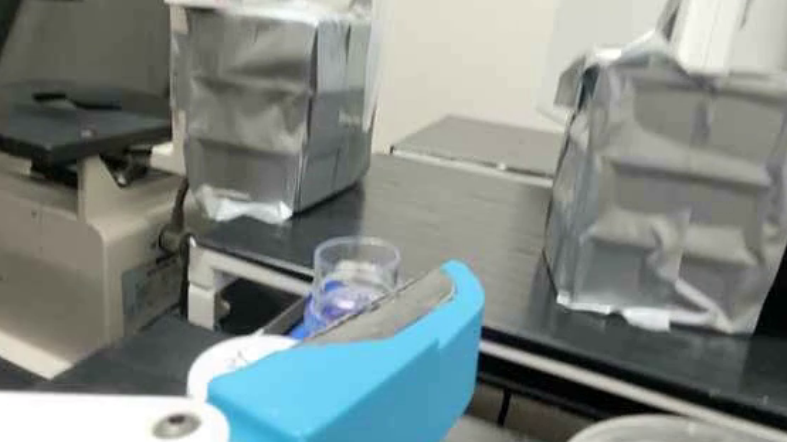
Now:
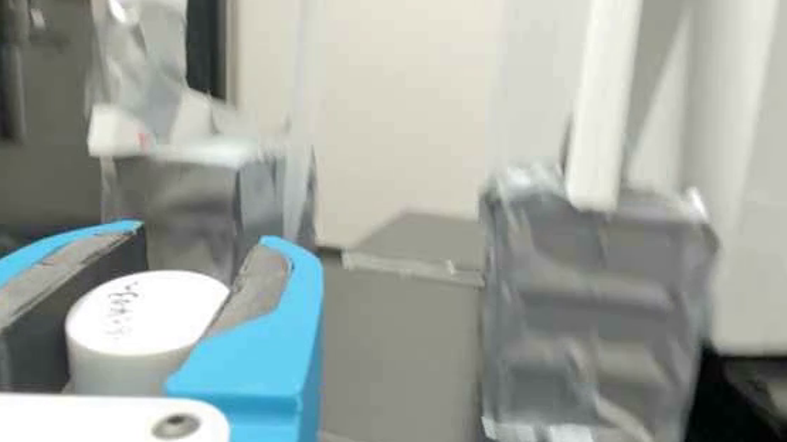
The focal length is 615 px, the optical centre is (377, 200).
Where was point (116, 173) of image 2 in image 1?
[188, 29]
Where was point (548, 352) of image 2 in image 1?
[632, 225]
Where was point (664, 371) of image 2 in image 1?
[751, 252]
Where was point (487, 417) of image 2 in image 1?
[563, 291]
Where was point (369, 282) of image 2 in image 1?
[423, 172]
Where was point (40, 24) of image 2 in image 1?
out of view
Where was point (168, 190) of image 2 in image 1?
[241, 49]
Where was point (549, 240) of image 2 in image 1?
[652, 108]
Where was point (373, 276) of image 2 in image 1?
[427, 167]
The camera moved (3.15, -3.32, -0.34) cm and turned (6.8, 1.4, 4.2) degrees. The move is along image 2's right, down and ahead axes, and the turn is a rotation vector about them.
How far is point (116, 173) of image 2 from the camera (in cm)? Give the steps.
Match in image 1: (188, 29)
Lens distortion: small
Corrected for the turn = (188, 29) rotated by (-6.8, -1.4, -4.2) degrees = (167, 119)
Shift in y = 119 - 173 = -54 px
Pixels from centre = 119 - 200 = -81 px
Depth = (focal length × move down - pixels from centre × move ahead) / shift = (615 × (-3.32) - (-81) × (-0.34)) / (-54) = (-2041.8 - 27.54) / (-54) = -2069.34 / (-54) = 38.3 cm
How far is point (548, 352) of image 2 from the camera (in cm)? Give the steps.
Match in image 1: (632, 225)
Lens distortion: small
Corrected for the turn = (632, 225) rotated by (-6.8, -1.4, -4.2) degrees = (621, 280)
Shift in x = 621 - 548 = 73 px
Pixels from centre = 621 - 377 = 244 px
Depth = (focal length × move right - pixels from centre × move ahead) / shift = (615 × 3.15 - 244 × (-0.34)) / 73 = (1937.25 - (-82.96)) / 73 = 2020.21 / 73 = 27.7 cm
